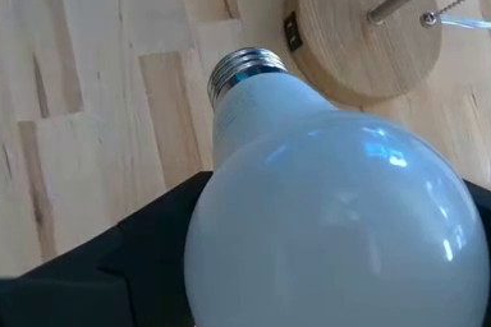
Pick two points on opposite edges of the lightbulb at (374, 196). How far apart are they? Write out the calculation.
True size ≈ 4.9 cm
Edges: (200, 196), (469, 196)
Size in the image = 469 - 200 = 269 px
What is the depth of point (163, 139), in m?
0.313
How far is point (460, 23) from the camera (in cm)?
42.4
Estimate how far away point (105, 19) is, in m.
0.313
